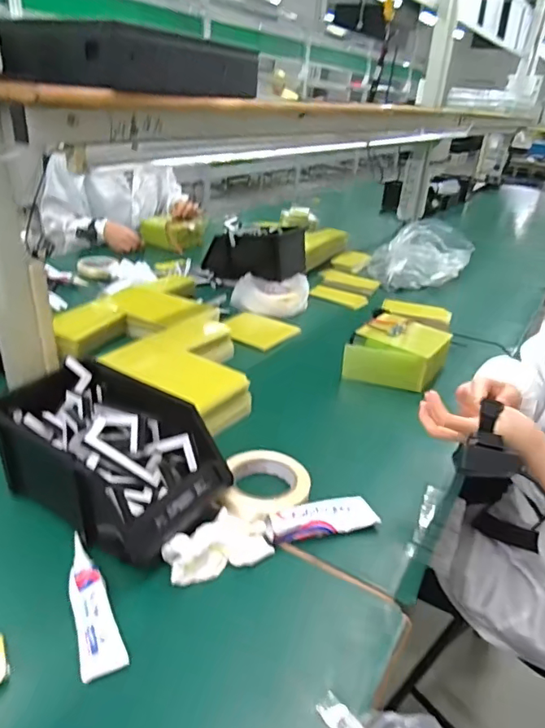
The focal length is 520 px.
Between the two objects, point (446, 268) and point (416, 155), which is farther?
point (416, 155)

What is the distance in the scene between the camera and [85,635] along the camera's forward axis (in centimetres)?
46.6

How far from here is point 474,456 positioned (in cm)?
57.6

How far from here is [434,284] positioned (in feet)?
4.793

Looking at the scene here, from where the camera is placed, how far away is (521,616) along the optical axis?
73.6cm

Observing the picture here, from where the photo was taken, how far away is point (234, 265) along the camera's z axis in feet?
4.315

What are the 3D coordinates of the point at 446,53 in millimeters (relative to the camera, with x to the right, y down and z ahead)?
(609, -1084, 1806)

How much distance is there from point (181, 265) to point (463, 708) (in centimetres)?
126.1

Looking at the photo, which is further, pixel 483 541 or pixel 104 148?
pixel 483 541

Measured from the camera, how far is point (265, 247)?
1.262 meters

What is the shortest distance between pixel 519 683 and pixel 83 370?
3.671ft

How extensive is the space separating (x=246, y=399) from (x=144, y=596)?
357 millimetres

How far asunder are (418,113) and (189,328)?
1020 mm

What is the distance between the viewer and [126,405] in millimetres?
691

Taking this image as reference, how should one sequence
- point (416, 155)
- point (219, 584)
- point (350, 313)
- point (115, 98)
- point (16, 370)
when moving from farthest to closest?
point (416, 155), point (350, 313), point (16, 370), point (115, 98), point (219, 584)

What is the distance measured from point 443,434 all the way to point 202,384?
1.171 ft

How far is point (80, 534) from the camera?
554 millimetres

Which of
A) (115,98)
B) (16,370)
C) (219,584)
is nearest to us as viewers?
(219,584)

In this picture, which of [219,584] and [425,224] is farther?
[425,224]

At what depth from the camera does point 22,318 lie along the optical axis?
749mm

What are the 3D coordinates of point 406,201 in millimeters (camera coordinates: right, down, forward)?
(531, -644, 2050)

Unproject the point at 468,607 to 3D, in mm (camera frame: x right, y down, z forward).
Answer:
(293, 362, 770)
